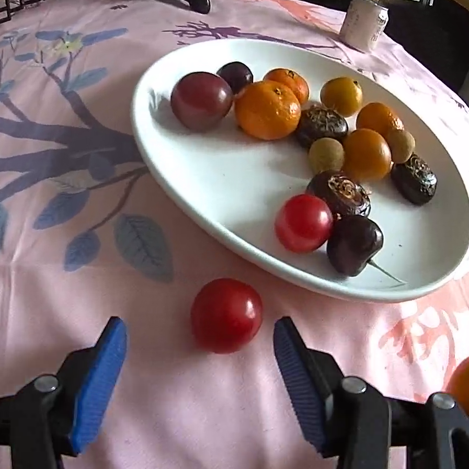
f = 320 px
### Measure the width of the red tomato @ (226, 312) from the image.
about 2.9cm

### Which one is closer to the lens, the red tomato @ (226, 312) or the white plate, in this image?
the red tomato

